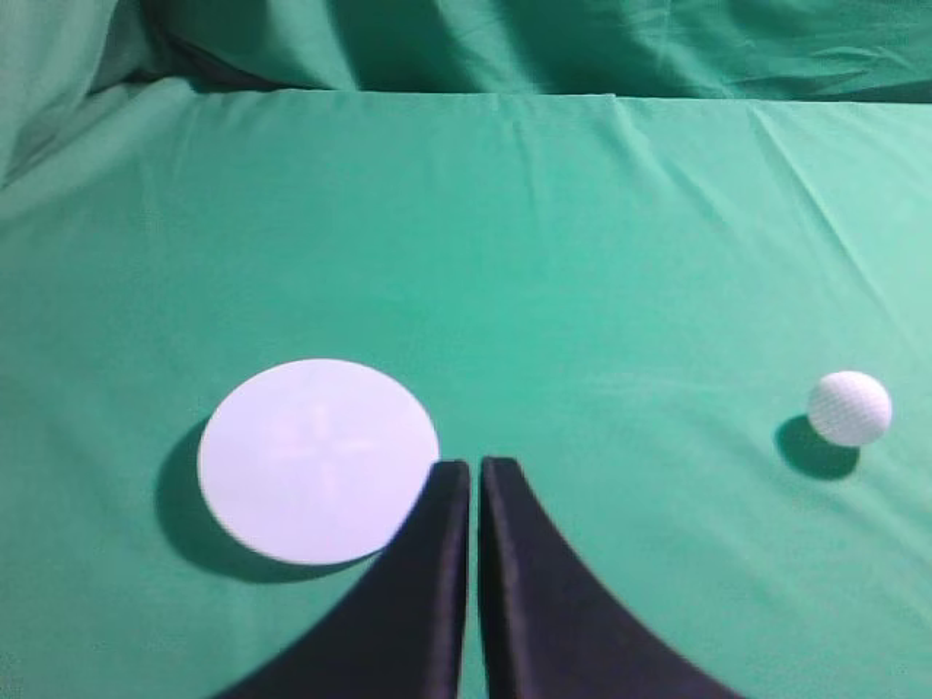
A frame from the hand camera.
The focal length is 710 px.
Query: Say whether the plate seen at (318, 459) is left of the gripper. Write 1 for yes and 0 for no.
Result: 1
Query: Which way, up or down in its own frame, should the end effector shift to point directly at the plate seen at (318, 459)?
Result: Move down.
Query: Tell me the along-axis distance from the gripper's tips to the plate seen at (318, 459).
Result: 21.1 centimetres more.
